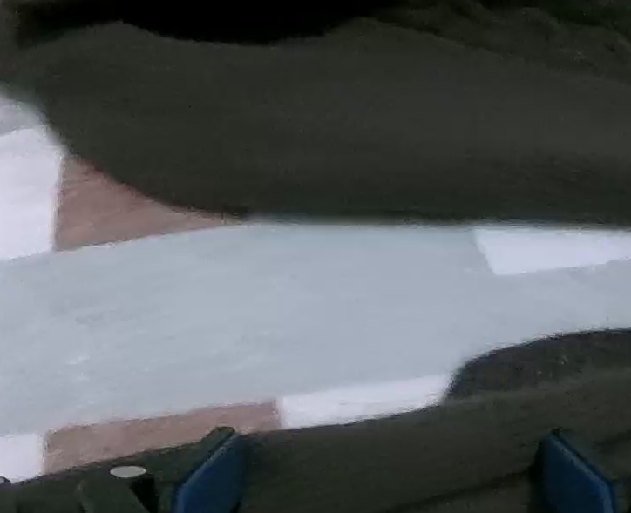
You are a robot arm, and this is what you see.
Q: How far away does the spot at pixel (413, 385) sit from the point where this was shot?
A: 17.5 cm.
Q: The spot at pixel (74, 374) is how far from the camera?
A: 17.9 cm.
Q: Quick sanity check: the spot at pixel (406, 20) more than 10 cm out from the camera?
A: Yes.
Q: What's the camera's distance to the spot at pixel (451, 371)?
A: 17.8 cm.
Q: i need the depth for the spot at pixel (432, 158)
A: 20.7 cm.
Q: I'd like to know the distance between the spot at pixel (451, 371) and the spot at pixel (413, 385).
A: 1.2 cm.
